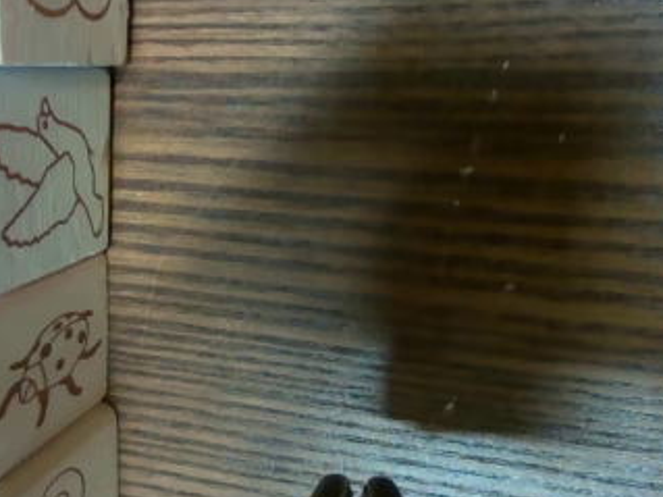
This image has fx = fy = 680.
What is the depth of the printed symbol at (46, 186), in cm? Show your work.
Physical size ~ 1.7 cm
Edges: (37, 116), (53, 229)
Apparent size = sqrt((53 - 37)**2 + (229 - 116)**2) = 114 px
Depth = focal length * physical size / apparent size = 680 * 1.7 / 114 = 10.1 cm
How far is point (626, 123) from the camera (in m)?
0.089
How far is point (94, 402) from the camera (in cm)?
12.0
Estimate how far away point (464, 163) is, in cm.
9.6
